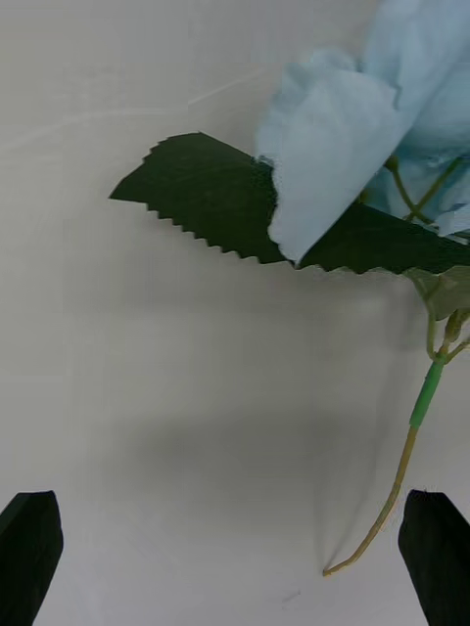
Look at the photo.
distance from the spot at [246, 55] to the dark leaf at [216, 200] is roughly 6.2 centimeters
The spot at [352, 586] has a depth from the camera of 24.7 centimeters.
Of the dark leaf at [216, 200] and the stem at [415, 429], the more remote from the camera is the stem.
